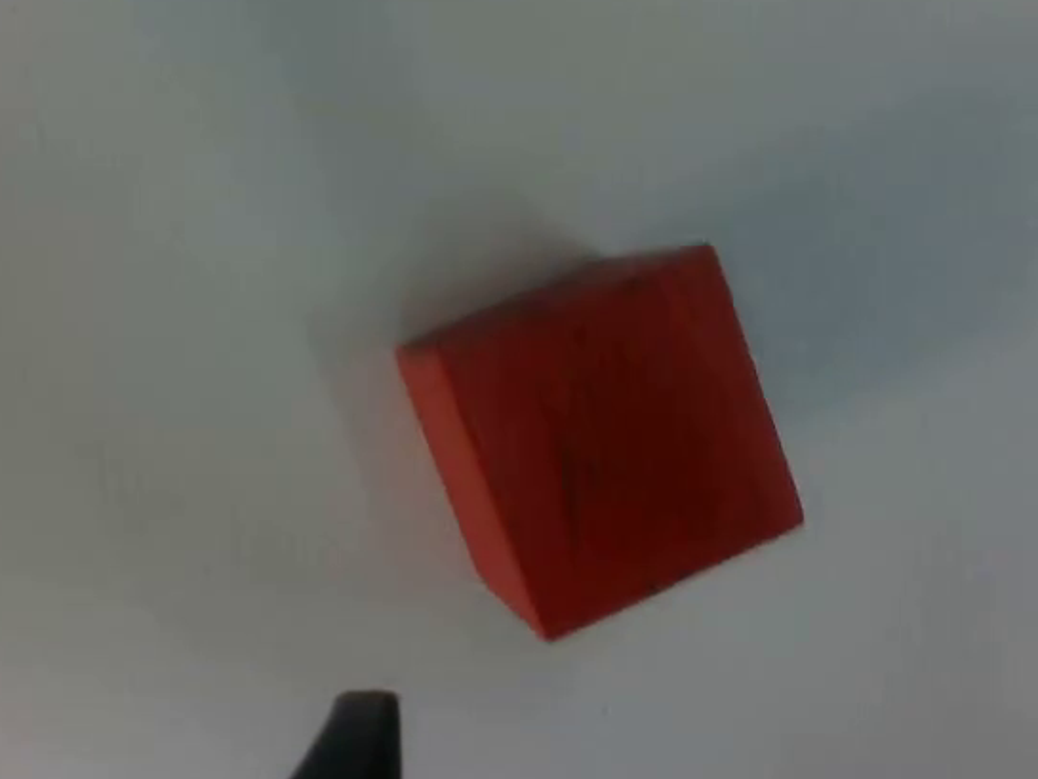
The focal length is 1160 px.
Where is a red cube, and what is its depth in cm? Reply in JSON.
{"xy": [595, 418], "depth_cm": 17.7}
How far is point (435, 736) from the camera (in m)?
0.226
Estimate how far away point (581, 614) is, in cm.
18.0
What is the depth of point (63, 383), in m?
0.208
